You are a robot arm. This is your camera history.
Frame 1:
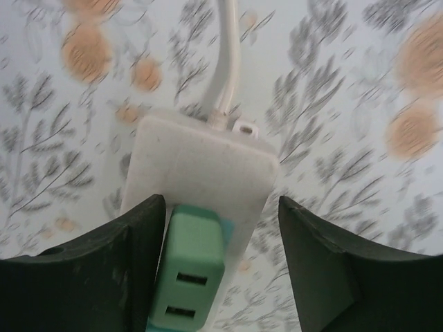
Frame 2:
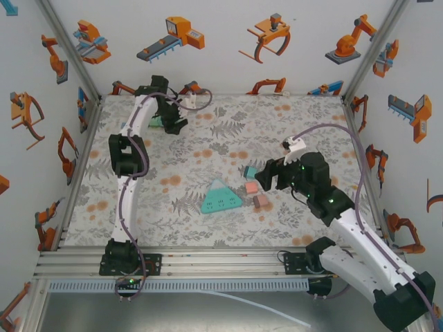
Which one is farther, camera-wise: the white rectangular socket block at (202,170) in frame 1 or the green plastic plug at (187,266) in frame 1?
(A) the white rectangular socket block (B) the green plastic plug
(A)

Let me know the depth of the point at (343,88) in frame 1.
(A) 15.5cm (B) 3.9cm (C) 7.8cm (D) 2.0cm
(A)

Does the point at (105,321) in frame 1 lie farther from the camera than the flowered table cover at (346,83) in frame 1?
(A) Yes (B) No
(B)

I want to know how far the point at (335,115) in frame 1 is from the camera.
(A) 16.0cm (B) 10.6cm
(A)

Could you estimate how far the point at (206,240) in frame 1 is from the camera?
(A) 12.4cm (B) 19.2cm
(A)

